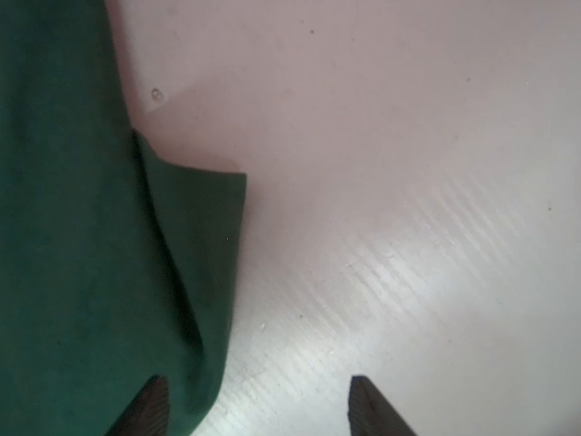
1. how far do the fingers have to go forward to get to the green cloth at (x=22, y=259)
48 mm
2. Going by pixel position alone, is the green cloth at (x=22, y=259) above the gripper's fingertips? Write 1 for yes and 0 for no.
1
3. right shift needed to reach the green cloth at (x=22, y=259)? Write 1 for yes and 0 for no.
0
